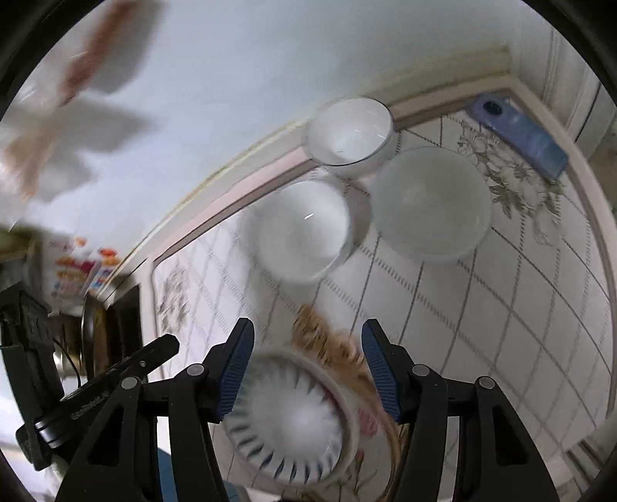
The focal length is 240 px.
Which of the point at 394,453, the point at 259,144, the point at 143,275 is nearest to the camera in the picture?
the point at 394,453

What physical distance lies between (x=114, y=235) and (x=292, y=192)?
0.45 metres

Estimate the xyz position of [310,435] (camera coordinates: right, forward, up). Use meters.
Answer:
(0.003, 0.233, -0.207)

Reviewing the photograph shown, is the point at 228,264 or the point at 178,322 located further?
the point at 178,322

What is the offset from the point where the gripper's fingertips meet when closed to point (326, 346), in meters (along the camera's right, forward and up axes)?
(0.021, 0.139, -0.062)

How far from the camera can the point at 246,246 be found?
1.172 ft

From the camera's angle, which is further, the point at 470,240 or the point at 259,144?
the point at 259,144

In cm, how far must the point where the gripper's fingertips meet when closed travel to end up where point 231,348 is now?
5.1

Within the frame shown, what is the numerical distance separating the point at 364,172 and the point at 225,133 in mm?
203

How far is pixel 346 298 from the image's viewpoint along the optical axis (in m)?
0.27

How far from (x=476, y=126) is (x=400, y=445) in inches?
15.83

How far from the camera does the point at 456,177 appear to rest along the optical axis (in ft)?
0.59

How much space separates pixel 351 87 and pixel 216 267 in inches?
13.75

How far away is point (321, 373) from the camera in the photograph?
8.78 inches

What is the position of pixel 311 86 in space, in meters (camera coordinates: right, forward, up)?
(0.006, 0.247, 0.229)

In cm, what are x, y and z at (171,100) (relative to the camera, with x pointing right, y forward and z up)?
(-16.8, 20.7, 20.0)

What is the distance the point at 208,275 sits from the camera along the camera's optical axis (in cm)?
39.1

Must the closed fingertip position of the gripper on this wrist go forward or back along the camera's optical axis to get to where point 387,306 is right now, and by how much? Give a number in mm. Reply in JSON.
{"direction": "forward", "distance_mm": 115}

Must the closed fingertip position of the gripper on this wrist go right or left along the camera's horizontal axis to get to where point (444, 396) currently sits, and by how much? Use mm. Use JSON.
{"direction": "right", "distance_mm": 42}

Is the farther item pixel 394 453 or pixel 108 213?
pixel 108 213

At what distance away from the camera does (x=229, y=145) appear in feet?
1.04

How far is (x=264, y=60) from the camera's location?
19.7 centimetres

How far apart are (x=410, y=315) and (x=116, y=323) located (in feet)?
2.26

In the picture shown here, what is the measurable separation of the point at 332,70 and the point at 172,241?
0.46 metres

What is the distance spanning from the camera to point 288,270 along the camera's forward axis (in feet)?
0.94

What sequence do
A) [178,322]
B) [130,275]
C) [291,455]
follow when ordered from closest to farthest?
1. [291,455]
2. [178,322]
3. [130,275]

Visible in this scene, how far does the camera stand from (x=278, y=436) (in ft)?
0.83
